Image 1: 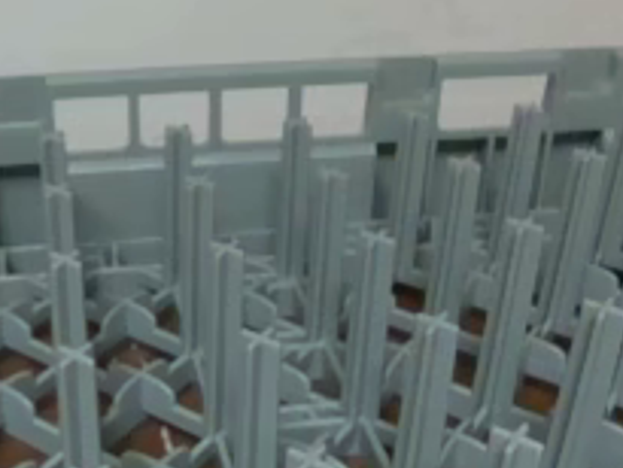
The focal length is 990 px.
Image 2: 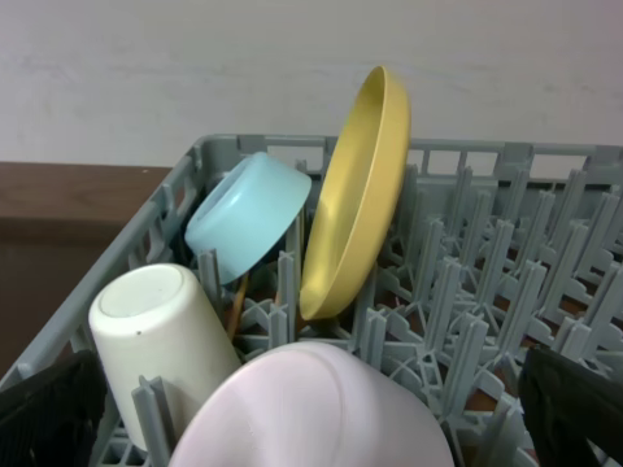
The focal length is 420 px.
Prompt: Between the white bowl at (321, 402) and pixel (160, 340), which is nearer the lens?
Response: The white bowl at (321, 402).

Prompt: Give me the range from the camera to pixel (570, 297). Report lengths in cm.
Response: 37.1 cm.

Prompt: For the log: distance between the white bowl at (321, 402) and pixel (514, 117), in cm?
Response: 54.4 cm.

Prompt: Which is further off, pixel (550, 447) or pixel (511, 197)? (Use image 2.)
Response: Pixel (511, 197).

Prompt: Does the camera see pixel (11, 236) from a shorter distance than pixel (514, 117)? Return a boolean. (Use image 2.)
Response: True

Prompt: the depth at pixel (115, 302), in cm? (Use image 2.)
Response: 21.6 cm.

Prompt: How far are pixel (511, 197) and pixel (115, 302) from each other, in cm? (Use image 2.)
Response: 38.6 cm.

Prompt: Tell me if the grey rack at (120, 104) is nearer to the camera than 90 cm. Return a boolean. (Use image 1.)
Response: True

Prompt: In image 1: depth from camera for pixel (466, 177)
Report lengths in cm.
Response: 46.4 cm.

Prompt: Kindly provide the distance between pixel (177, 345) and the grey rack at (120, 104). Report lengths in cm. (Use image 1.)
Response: 15.1 cm.

